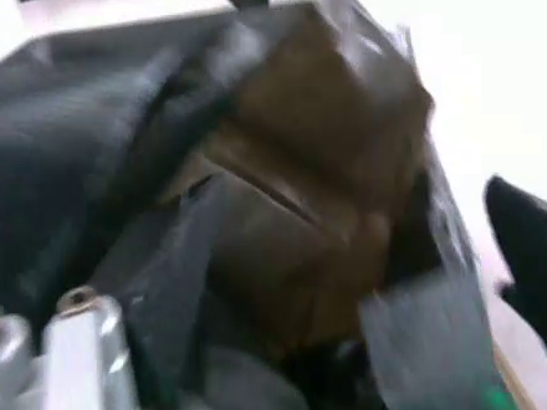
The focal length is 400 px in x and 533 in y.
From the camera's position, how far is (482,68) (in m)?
0.618

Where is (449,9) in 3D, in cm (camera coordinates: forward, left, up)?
(66.1, -30.5, 25.4)

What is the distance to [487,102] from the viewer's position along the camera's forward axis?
0.616 m

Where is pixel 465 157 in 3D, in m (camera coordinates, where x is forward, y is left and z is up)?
(0.660, -0.332, 0.062)

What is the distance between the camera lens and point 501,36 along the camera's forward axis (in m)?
0.587

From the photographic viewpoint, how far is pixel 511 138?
59.0 centimetres

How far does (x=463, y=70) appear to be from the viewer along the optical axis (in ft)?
2.127

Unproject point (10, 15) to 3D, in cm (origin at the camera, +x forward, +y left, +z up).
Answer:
(45.6, 27.7, 15.1)

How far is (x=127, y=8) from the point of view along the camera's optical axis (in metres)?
0.510

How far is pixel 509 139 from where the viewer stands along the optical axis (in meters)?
0.592

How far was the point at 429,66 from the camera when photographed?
0.705 m

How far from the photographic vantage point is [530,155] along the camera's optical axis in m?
0.566
